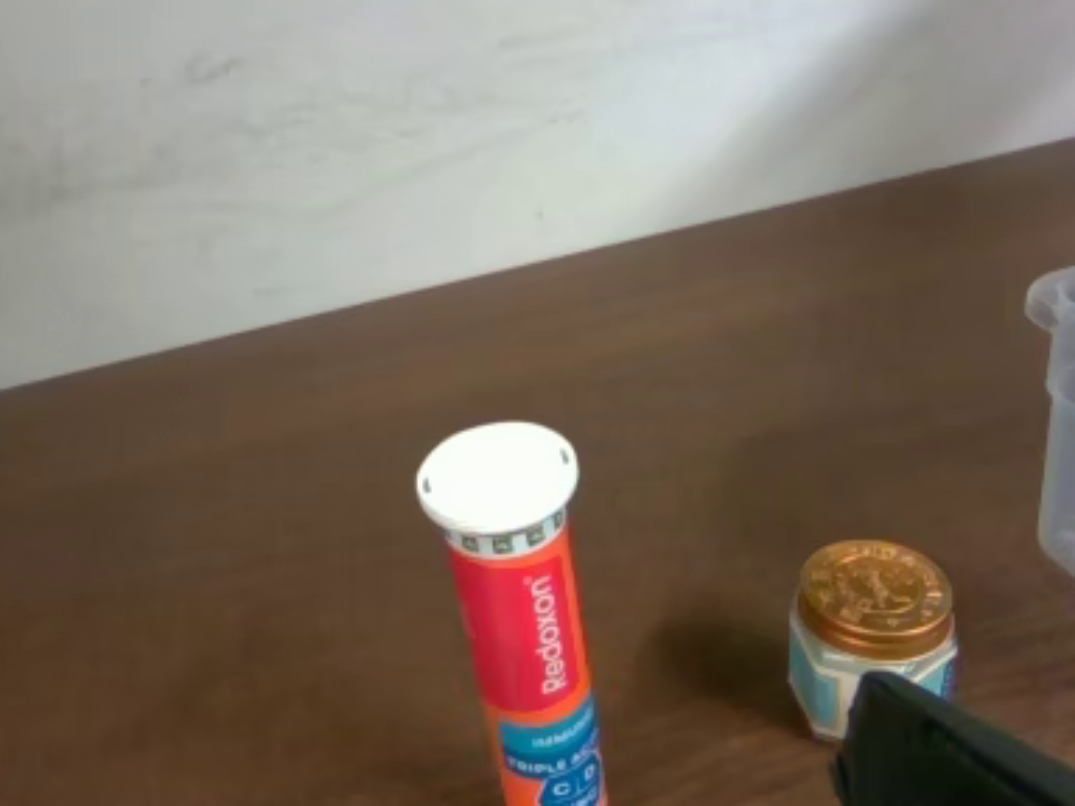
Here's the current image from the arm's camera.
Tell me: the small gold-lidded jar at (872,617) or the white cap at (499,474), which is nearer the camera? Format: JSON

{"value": "white cap"}

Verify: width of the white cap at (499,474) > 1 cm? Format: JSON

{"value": true}

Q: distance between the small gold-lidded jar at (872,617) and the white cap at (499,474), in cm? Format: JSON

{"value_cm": 12.8}

